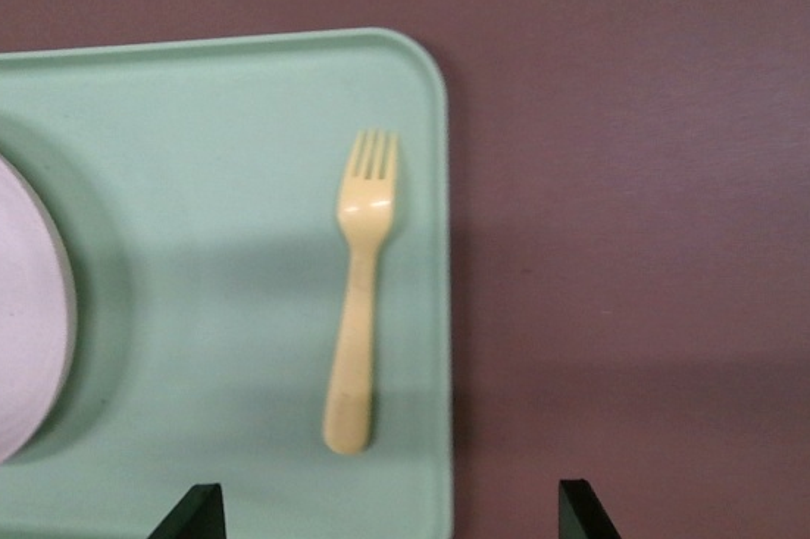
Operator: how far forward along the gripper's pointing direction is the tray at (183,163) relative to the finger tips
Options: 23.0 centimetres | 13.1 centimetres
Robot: 13.1 centimetres
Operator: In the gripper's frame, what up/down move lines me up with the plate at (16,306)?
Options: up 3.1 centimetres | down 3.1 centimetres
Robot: up 3.1 centimetres
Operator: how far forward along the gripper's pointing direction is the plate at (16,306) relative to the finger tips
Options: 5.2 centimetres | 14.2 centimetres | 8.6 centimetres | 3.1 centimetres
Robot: 14.2 centimetres
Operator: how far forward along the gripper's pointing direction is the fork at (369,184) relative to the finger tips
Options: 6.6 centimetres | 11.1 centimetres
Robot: 11.1 centimetres
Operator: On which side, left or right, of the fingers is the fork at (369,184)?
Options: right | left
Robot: left
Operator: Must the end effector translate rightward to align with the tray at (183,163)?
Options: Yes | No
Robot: No
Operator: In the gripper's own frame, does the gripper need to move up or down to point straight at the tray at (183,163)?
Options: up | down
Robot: up
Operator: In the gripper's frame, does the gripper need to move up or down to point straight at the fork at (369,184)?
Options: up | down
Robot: up
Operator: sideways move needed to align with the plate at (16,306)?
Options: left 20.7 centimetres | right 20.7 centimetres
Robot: left 20.7 centimetres
